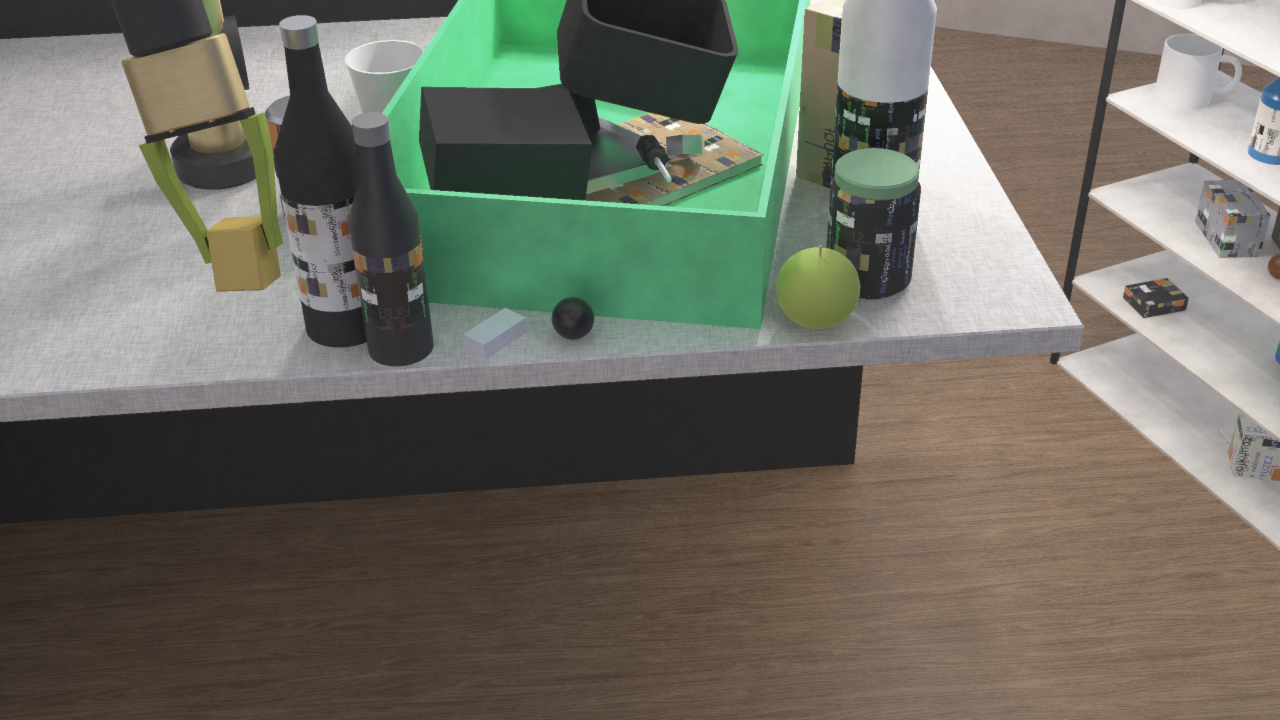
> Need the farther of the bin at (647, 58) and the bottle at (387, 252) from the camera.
bin
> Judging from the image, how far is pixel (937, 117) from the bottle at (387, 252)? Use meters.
0.75
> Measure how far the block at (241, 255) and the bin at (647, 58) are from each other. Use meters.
0.49
